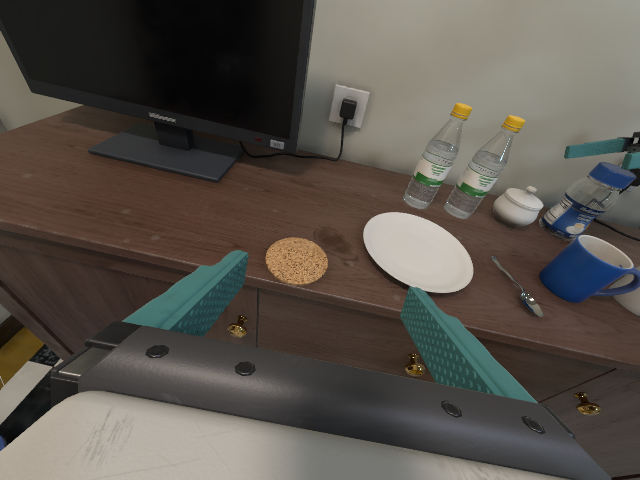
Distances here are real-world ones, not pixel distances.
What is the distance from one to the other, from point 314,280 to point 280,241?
0.095 metres

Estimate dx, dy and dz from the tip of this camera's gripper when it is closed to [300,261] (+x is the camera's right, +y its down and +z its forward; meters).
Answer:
(-0.035, 0.003, 0.237)

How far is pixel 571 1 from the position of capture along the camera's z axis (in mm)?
487

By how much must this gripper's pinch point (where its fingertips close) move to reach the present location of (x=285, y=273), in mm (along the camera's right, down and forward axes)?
(-56, 19, 214)

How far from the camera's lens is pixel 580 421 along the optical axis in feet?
1.953

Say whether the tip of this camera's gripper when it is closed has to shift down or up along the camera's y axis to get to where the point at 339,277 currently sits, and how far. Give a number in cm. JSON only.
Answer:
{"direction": "down", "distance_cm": 2.8}

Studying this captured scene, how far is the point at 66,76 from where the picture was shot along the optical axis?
0.506 m

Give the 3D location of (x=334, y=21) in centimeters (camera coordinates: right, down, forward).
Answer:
(3.0, -45.4, 55.2)

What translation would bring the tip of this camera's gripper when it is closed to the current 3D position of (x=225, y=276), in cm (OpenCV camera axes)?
(-5.3, -1.2, -4.6)

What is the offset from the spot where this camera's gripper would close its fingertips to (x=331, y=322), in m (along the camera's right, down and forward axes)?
(0.016, 0.111, 0.276)

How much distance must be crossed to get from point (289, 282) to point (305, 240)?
3.75 inches

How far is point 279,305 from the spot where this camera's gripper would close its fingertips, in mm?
285

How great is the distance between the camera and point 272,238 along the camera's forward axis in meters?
0.456

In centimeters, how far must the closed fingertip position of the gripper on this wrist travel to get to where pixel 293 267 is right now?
23.0

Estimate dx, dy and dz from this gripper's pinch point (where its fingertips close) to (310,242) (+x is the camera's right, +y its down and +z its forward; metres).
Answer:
(-0.020, -0.027, 0.273)

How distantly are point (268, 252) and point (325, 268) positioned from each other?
94mm

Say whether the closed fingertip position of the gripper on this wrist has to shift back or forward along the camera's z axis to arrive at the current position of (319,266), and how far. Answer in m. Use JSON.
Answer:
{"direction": "forward", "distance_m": 0.237}

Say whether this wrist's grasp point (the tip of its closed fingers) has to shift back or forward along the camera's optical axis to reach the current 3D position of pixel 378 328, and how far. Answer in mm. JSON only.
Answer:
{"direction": "forward", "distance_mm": 268}

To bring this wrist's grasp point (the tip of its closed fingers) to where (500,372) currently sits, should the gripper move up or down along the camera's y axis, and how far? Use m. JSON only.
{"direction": "down", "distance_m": 0.020}

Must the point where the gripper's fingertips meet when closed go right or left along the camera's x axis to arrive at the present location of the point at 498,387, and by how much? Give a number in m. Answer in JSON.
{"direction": "right", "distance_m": 0.059}
